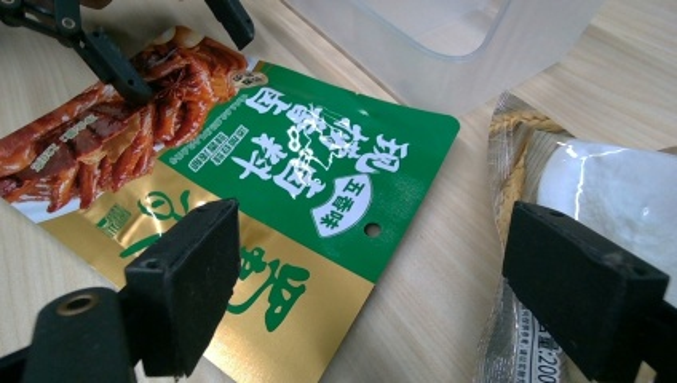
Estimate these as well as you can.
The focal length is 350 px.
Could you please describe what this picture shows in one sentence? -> A black robotic gripper is held over a light wood-grain surface with a green and gold food packet, a clear package with a white label, and a translucent plastic container on it.
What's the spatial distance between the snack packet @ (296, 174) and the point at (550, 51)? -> Approximately 7.1 inches.
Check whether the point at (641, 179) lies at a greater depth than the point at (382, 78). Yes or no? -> No
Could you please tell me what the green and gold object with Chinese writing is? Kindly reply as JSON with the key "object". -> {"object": "food seasoning packet"}
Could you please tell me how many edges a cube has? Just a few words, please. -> Twelve edges
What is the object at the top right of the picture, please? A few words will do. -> A translucent plastic container
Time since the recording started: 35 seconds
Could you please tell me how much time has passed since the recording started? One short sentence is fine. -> 35 seconds have passed since the recording started.
